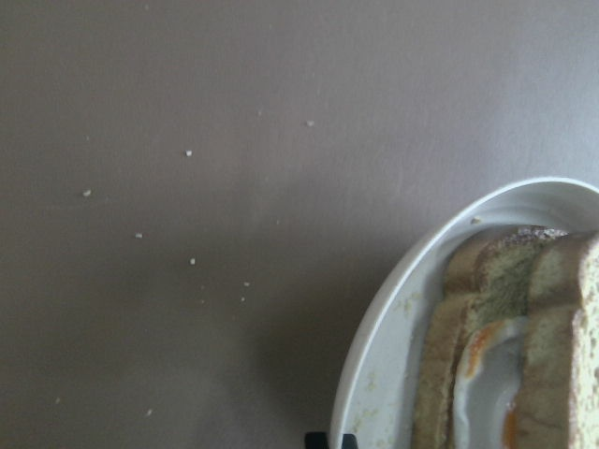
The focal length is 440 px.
Query: Given the point at (571,202) and the point at (19,92), return the one farther from the camera.
Result: I'd go with the point at (571,202).
Query: Straight-line distance, the point at (19,92) to the point at (516,265)?
Result: The distance is about 19.7 centimetres.
Query: From the camera's point of view, is the point at (323,357) more than 10 centimetres away? Yes or no?
Result: Yes
Query: Please tell me the depth of the point at (33,260) as seen from the camera.
Result: It's 15.9 centimetres away.
